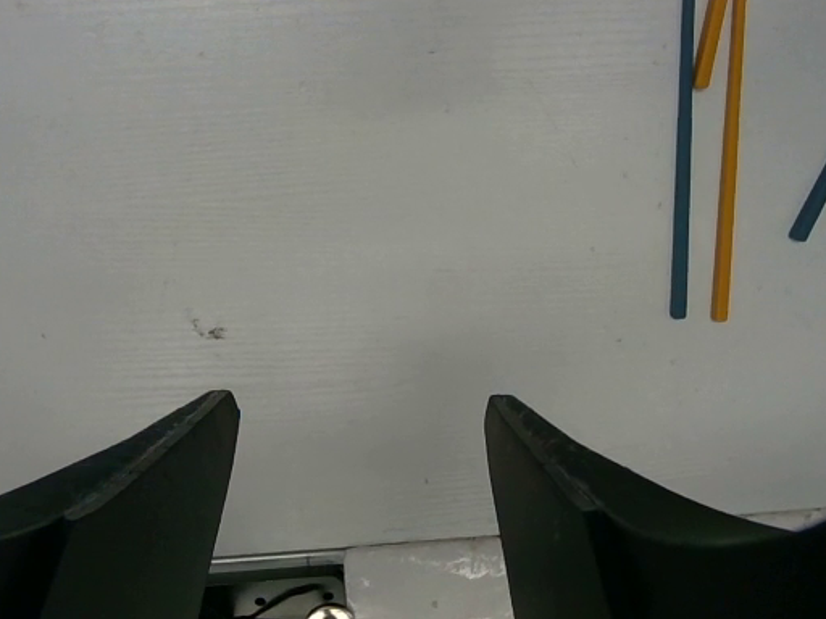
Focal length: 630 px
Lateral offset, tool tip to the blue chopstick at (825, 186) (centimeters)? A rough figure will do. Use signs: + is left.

-23

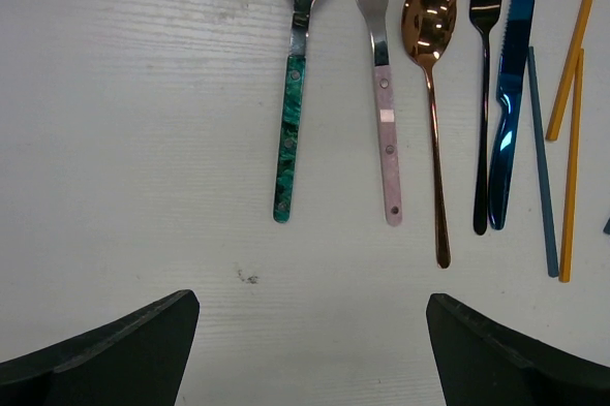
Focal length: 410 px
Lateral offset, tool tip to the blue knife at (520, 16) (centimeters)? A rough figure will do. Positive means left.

-15

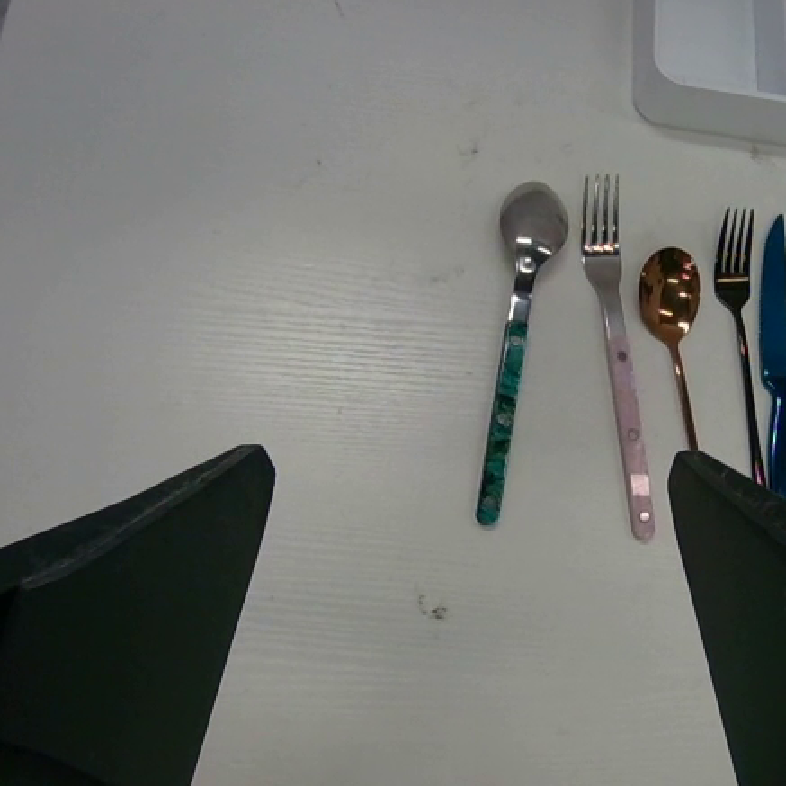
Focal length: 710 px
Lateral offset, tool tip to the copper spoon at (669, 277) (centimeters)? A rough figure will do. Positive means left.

-10

